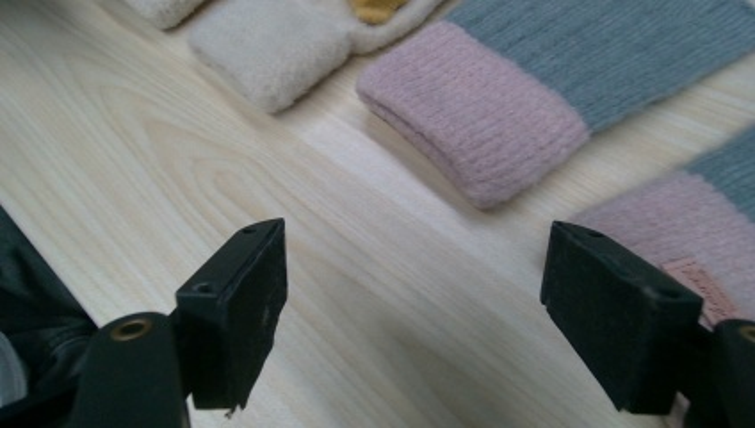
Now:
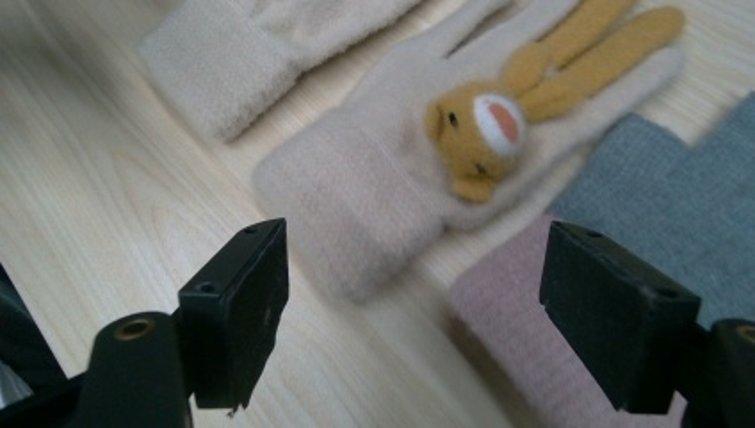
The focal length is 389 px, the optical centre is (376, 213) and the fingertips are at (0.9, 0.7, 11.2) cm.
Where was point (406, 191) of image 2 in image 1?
[317, 22]
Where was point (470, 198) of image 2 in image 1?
[372, 22]
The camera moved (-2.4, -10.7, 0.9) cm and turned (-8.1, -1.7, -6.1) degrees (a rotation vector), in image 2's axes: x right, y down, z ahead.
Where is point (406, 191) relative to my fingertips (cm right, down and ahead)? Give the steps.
Match in image 1: (317, 22)
Lens distortion: small
With the camera's turn undone = (317, 22) rotated by (8.1, 1.7, 6.1) degrees = (350, -56)
Parallax in y = -56 - 191 = -247 px
Pixels from centre = -56 - 213 = -269 px
Depth = (focal length · move down - pixels from centre · move ahead) / parallax = (389 · (-10.7) - (-269) · 0.9) / (-247) = (-4162.3 - (-242.1)) / (-247) = -3920.2 / (-247) = 15.9 cm
Right of the camera = (x - centre x) · depth / focal length = (406 - 376) · 15.9 / 389 = 1.2 cm
Down from the camera = (y - centre y) · depth / focal length = (191 - 213) · 15.9 / 389 = -0.9 cm
From the fingertips = (right, down, depth) - fingertips = (1.2, -0.9, 15.9) - (0.9, 0.7, 11.2) = (0.3, -1.6, 4.7) cm
If I closed now, would that point be between the fingertips? no
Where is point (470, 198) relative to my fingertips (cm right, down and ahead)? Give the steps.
Match in image 1: (372, 22)
Lens distortion: small
With the camera's turn undone = (372, 22) rotated by (8.1, 1.7, 6.1) degrees = (409, -51)
Parallax in y = -51 - 198 = -249 px
Pixels from centre = -51 - 213 = -264 px
Depth = (focal length · move down - pixels from centre · move ahead) / parallax = (389 · (-10.7) - (-264) · 0.9) / (-249) = (-4162.3 - (-237.6)) / (-249) = -3924.7 / (-249) = 15.8 cm
Right of the camera = (x - centre x) · depth / focal length = (470 - 376) · 15.8 / 389 = 3.8 cm
Down from the camera = (y - centre y) · depth / focal length = (198 - 213) · 15.8 / 389 = -0.6 cm
From the fingertips = (right, down, depth) - fingertips = (3.8, -0.6, 15.8) - (0.9, 0.7, 11.2) = (2.9, -1.3, 4.6) cm
If I closed now, would that point be between the fingertips? no
